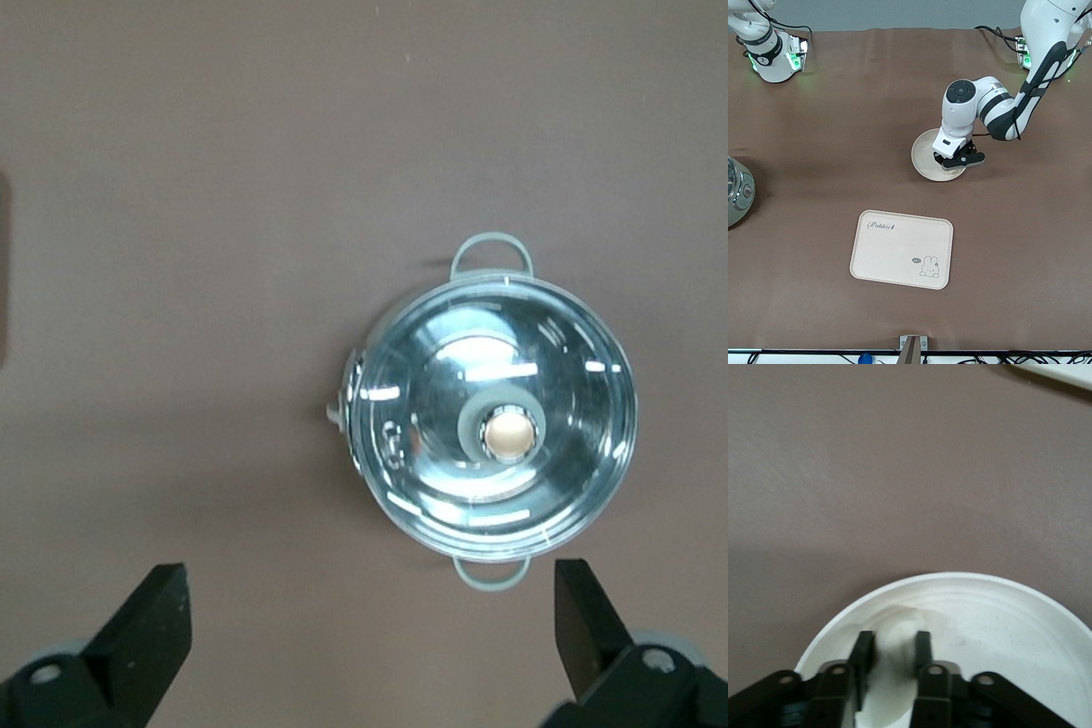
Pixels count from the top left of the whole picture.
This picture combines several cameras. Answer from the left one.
Measured left/right from the fingertips, the brass-coloured knob @ (509, 433) sits 0.085 m to the right.
